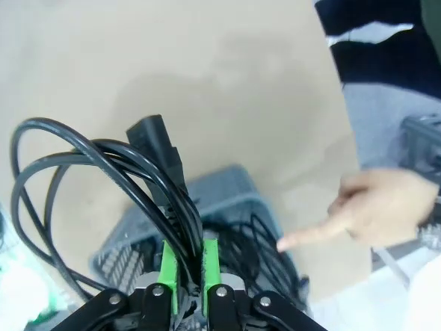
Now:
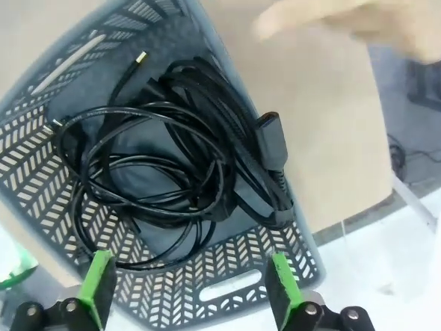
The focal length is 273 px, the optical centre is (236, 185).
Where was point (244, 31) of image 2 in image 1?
[281, 179]
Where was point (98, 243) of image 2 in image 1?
hidden
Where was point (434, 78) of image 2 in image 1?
[425, 146]
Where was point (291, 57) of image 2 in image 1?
[310, 196]
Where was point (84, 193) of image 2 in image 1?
hidden
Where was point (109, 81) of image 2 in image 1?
hidden
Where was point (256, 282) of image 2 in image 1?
out of view
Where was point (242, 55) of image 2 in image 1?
[277, 195]
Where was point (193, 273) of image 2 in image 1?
out of view
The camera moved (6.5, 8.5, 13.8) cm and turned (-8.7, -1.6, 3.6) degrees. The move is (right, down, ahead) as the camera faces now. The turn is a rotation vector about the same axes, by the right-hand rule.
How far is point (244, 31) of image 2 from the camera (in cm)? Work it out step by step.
Match in image 1: (281, 179)
Lens distortion: too large to triangulate
Estimated depth ≈ 24.7 cm
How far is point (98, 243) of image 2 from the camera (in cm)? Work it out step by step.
Match in image 1: hidden, so can't triangulate
Estimated depth ≈ 27.9 cm
